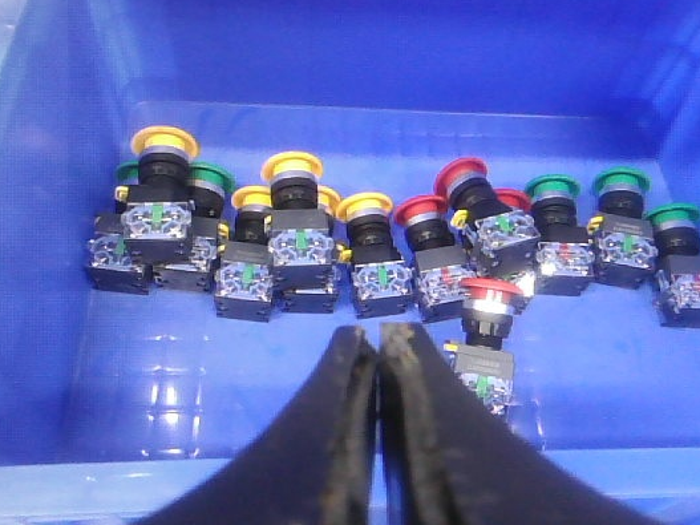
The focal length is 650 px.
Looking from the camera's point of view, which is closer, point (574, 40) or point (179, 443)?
point (179, 443)

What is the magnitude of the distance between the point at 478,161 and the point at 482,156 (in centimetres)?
6.9

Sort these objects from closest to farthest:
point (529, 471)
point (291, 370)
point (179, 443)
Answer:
point (529, 471) → point (179, 443) → point (291, 370)

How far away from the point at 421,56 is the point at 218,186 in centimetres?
16.9

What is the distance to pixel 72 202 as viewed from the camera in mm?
369

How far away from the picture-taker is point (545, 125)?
0.504m

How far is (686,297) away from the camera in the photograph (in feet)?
1.312

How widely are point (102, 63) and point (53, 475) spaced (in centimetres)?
29.2

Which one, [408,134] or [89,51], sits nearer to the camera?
[89,51]

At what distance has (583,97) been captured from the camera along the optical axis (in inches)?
19.34

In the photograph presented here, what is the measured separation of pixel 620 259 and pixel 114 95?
1.149 ft

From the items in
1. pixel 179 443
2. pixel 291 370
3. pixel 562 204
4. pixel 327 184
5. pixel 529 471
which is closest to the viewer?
pixel 529 471

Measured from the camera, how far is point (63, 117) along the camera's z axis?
35.3 centimetres

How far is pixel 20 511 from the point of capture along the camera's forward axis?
197 mm

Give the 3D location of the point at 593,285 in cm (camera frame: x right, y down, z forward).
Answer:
(16.3, 1.5, 43.4)

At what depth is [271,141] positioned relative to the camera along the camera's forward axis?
0.477 metres

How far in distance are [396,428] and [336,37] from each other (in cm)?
38.5

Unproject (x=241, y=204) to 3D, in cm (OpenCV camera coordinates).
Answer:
(-7.1, -3.8, 42.5)

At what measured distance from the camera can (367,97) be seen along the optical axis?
48.6 centimetres

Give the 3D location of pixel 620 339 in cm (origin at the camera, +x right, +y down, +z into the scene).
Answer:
(17.3, 4.9, 41.5)

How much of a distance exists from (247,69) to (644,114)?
30.7 centimetres

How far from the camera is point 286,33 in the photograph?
43.2 cm

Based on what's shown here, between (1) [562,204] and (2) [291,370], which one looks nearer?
(2) [291,370]
